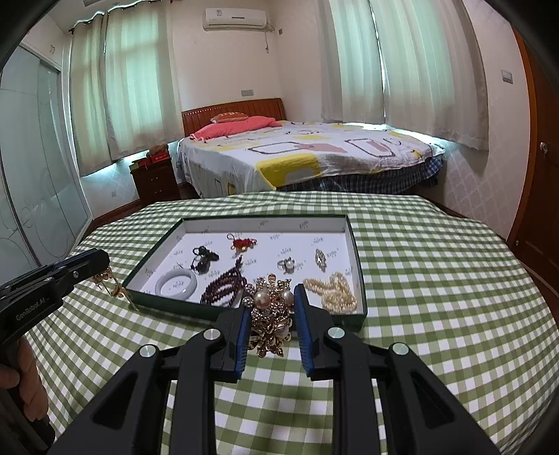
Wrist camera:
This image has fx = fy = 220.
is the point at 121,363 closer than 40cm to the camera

Yep.

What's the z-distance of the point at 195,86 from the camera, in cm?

199.0cm.

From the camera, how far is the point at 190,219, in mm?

422mm.

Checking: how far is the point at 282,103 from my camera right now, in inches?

101.0in.

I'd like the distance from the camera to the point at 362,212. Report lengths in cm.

41.3cm.

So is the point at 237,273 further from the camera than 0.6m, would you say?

Nope.

